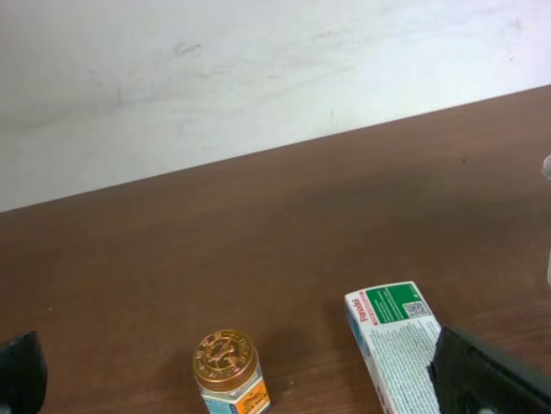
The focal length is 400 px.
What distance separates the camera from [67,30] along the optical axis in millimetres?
517

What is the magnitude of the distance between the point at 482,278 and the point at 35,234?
54.0 centimetres

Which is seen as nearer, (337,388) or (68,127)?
(337,388)

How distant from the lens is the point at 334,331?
31.0 cm

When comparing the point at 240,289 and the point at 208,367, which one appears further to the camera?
the point at 240,289

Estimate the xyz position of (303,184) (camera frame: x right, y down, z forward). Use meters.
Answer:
(0.035, -0.029, 0.520)

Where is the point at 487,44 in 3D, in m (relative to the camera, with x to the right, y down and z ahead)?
(0.303, -0.235, 0.602)

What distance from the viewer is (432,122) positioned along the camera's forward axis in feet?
2.00

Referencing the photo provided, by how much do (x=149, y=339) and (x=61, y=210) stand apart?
1.157 ft

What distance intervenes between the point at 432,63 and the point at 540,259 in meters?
0.37

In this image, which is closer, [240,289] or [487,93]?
[240,289]

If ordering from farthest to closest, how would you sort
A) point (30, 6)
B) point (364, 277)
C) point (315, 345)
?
point (30, 6) > point (364, 277) > point (315, 345)

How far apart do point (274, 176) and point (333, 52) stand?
0.20 m

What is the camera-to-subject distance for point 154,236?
0.47m

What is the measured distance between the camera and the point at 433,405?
0.22m

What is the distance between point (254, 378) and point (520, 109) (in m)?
0.55

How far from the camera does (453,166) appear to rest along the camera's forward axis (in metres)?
0.49

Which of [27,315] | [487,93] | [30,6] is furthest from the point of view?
[487,93]

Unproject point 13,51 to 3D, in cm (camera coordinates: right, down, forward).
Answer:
(-36.0, -21.3, 52.0)

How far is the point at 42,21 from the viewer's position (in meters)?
0.51

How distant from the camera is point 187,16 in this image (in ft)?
1.74

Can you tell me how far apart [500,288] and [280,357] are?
17.7 centimetres

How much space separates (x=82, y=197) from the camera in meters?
0.61
